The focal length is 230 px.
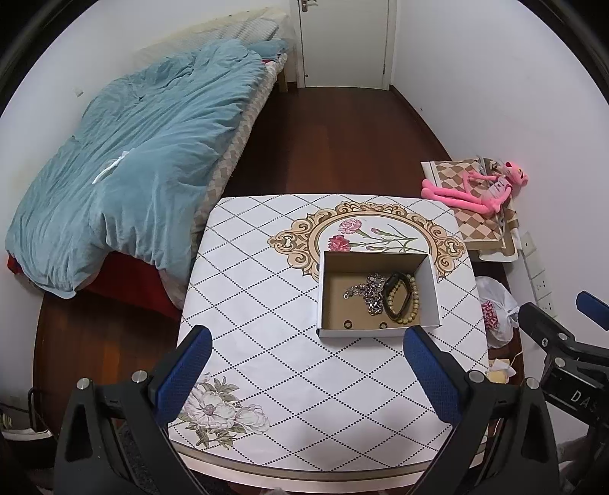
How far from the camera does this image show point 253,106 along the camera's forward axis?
810 millimetres

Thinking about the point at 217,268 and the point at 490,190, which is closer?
the point at 217,268

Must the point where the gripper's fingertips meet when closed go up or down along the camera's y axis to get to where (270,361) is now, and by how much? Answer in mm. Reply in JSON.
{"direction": "down", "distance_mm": 124}

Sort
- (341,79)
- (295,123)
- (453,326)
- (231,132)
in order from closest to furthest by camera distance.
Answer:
(453,326) → (231,132) → (295,123) → (341,79)

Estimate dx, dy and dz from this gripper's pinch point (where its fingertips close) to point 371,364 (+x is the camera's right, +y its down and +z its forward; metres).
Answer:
(0.101, 0.129, 0.195)

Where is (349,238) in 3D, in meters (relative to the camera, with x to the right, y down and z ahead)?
(0.083, -0.038, 0.440)

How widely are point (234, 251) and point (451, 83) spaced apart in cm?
146.8

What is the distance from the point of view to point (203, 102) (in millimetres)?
570

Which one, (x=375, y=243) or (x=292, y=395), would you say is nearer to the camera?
(x=292, y=395)

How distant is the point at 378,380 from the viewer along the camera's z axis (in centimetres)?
31.2

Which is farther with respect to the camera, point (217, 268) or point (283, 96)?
point (283, 96)

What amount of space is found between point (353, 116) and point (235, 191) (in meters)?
1.094

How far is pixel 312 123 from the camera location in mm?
1474

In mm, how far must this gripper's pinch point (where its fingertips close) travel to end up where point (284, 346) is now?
243

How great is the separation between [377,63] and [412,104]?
0.618 meters

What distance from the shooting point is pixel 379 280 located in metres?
0.390

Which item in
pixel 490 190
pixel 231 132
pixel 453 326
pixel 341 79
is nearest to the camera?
pixel 453 326

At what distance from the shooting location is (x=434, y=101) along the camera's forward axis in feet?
3.694

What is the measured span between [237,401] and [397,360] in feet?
0.855

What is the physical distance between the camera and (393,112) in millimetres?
1574

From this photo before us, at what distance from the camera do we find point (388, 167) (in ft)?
3.958

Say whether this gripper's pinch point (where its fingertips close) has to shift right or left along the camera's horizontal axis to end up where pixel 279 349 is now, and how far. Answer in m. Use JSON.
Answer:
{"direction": "left", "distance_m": 0.041}

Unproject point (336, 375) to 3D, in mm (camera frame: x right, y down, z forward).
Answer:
(46, 176, 322)

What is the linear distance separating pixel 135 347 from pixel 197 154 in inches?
34.41

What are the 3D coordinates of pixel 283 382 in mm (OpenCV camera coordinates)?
(-35, 187, 320)

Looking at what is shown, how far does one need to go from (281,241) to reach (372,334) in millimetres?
238

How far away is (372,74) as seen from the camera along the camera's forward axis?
1678 mm
